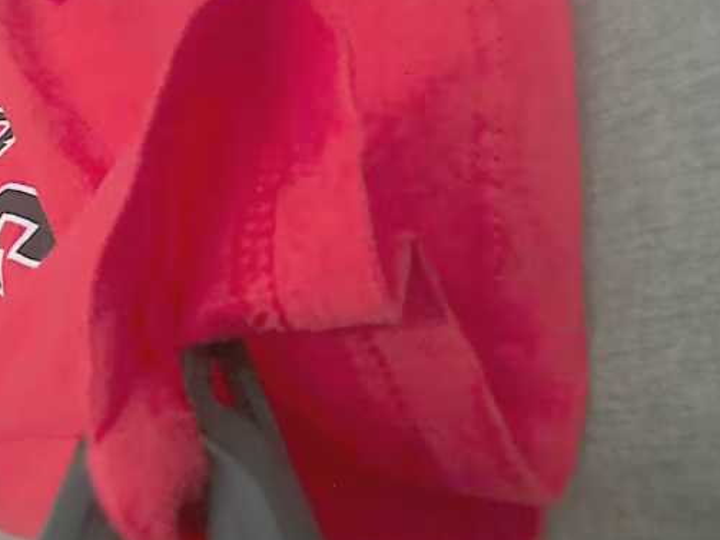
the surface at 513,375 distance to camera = 12.3 cm.
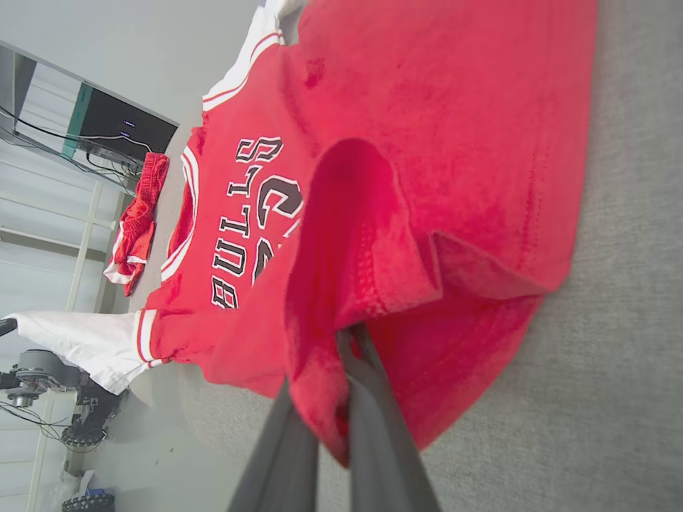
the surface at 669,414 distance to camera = 9.6 cm.
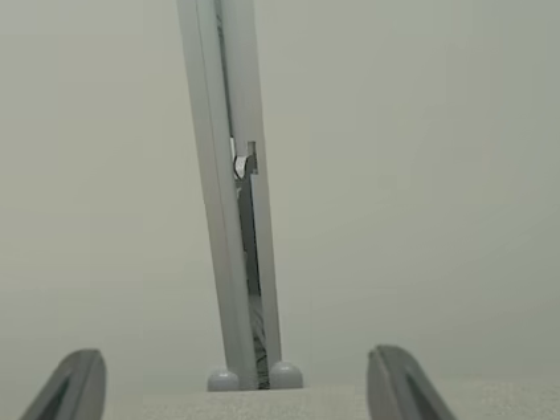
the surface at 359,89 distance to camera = 68.3 cm.
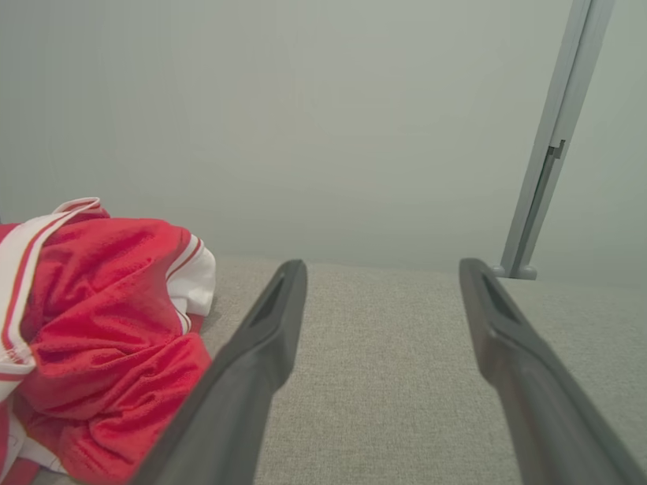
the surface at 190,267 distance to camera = 31.1 cm.
